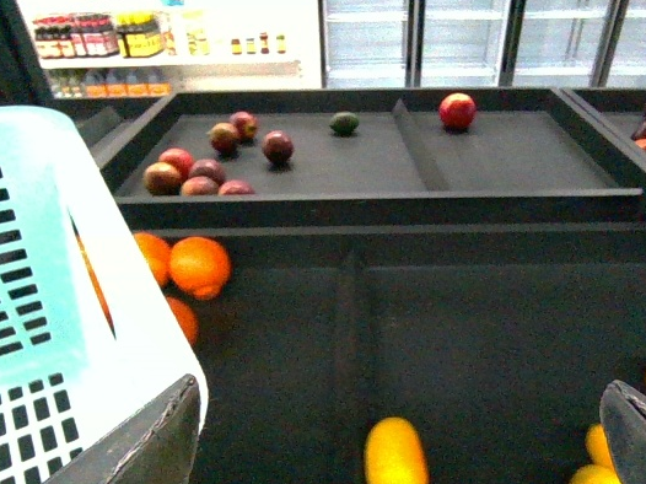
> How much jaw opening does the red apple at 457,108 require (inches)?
Looks like 3.4 in.
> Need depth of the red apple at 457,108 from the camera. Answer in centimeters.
That's 114.0 cm.
